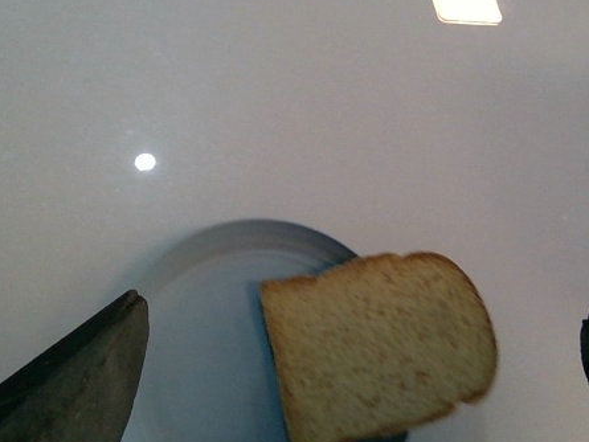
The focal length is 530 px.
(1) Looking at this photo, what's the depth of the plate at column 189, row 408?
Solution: Roughly 13.0 inches
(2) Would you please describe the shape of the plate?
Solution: The plate appears to be round.
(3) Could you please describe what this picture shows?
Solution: A slice of bread sits over a round, greyish-blue plate on a pale, shiny surface, with dark gripper fingers partly visible at the left and right edges.
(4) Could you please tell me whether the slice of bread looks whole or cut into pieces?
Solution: Whole, in one piece
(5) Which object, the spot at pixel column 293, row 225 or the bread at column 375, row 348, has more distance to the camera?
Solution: The spot at pixel column 293, row 225
